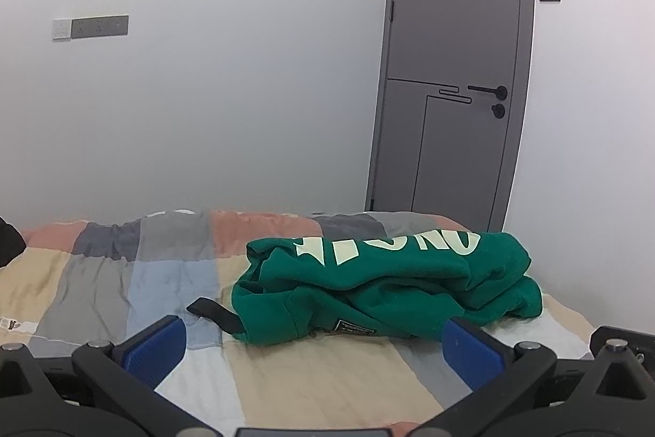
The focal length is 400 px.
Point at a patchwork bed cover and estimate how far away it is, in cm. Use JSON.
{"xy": [316, 383], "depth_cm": 51.4}
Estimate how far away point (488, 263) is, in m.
0.60
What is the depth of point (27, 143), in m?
1.35
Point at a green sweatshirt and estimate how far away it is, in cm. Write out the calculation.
Pixel: (386, 287)
Edge pixels: (379, 239), (384, 336)
Span in the image = sqrt((384 - 379)**2 + (336 - 239)**2) = 97 px
Actual span ~ 15.3 cm
Depth = focal length * actual span / span in the image = 400 * 15.3 / 97 = 63.1 cm
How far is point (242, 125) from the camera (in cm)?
172.9
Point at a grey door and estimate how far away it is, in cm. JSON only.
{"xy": [449, 69], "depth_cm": 141.9}
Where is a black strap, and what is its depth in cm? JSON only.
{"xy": [213, 311], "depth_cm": 59.3}
